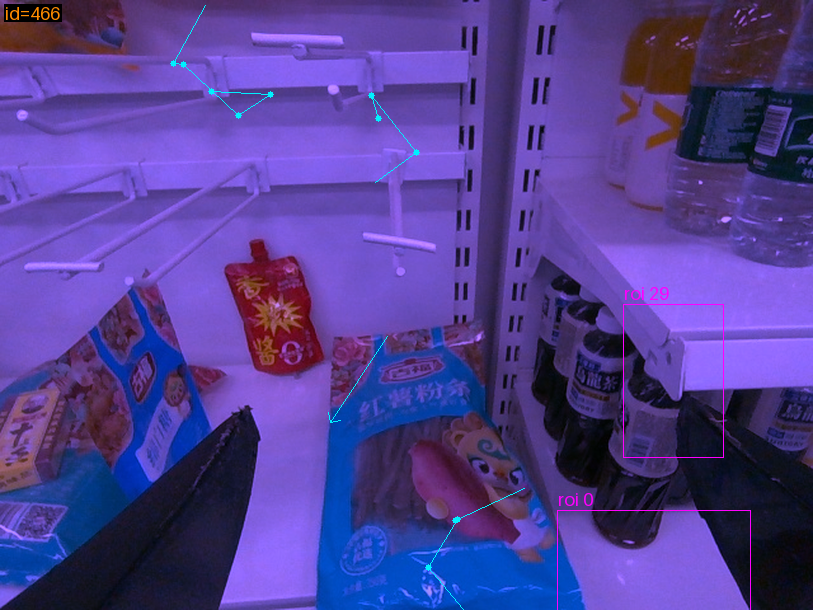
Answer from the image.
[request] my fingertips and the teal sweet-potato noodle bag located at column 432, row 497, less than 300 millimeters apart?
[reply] no
